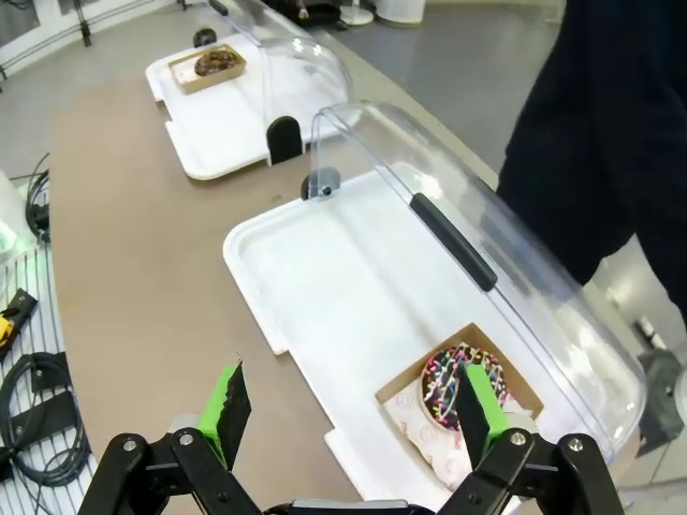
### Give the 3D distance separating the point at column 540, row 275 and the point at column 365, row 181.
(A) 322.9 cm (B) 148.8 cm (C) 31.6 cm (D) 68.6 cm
C

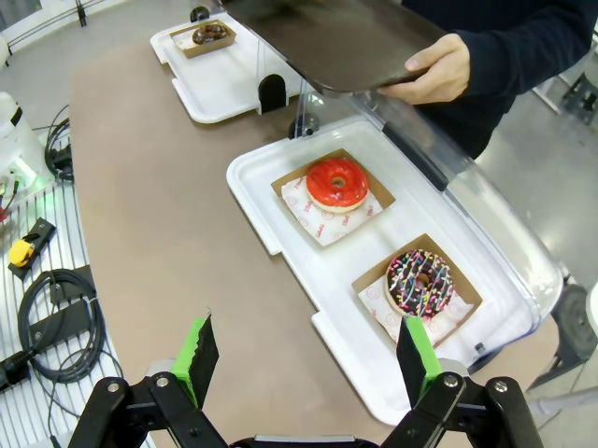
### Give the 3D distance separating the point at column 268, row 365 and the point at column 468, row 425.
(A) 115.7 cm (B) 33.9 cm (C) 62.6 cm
B

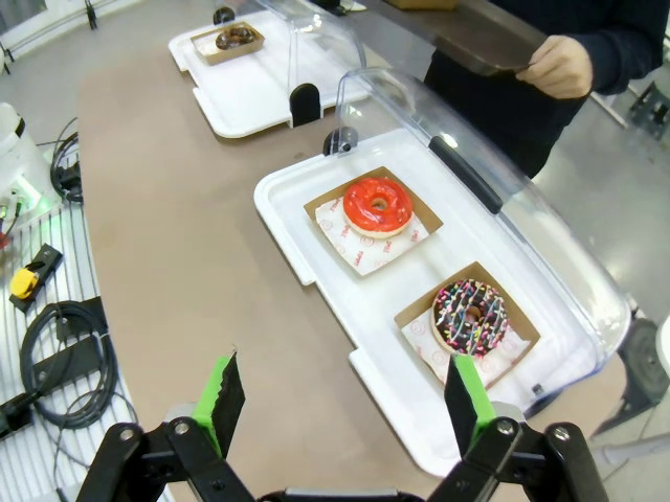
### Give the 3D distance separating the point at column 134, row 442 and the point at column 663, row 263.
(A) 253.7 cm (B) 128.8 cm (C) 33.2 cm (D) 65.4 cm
A

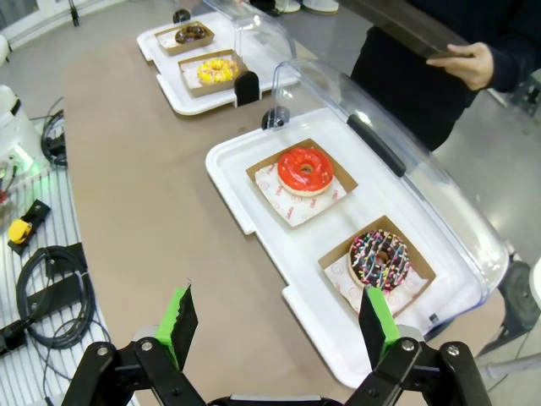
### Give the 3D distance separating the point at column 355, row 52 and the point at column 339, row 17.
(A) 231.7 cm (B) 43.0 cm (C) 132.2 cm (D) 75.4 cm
D

